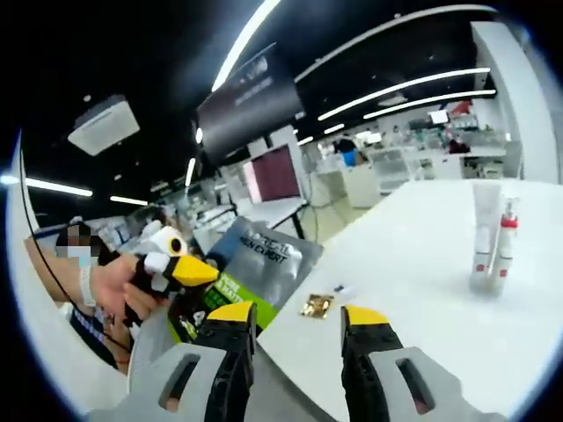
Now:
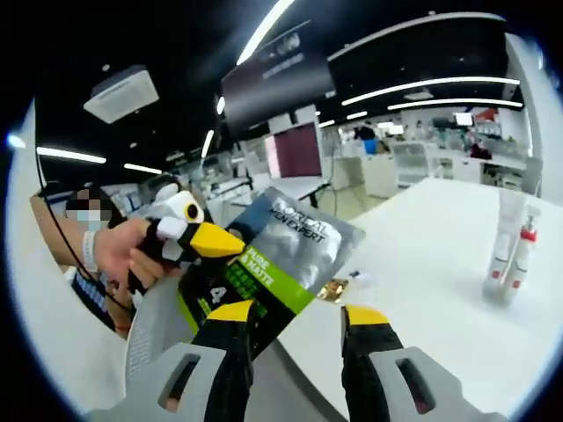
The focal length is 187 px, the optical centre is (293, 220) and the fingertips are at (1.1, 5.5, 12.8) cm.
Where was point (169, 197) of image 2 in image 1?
[153, 233]
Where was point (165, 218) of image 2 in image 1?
[151, 253]
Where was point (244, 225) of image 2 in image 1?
[218, 254]
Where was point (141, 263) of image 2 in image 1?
[134, 296]
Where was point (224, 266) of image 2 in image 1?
[202, 292]
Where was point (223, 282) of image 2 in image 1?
[202, 307]
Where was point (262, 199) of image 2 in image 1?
[233, 228]
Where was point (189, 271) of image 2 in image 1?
[176, 300]
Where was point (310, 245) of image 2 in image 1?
[274, 266]
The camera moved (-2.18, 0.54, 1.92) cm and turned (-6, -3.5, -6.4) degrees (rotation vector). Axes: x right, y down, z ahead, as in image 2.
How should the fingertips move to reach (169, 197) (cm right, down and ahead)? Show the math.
Match in image 1: (153, 233)
Lens distortion: too large to triangulate
Estimated depth ≈ 21.6 cm
Right of the camera ≈ -17.3 cm
Down from the camera ≈ -3.2 cm
From the fingertips = (right, down, depth) - fingertips = (-17.3, -3.2, 21.6) - (1.1, 5.5, 12.8) = (-18.4, -8.7, 8.8) cm
Between the fingers? no
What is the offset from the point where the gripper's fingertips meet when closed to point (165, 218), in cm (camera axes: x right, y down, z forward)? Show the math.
Match in image 1: (151, 253)
Lens distortion: too large to triangulate
Estimated depth ≈ 16.3 cm
Right of the camera ≈ -13.5 cm
Down from the camera ≈ -0.2 cm
From the fingertips = (right, down, depth) - fingertips = (-13.5, -0.2, 16.3) - (1.1, 5.5, 12.8) = (-14.6, -5.7, 3.5) cm
Between the fingers? no
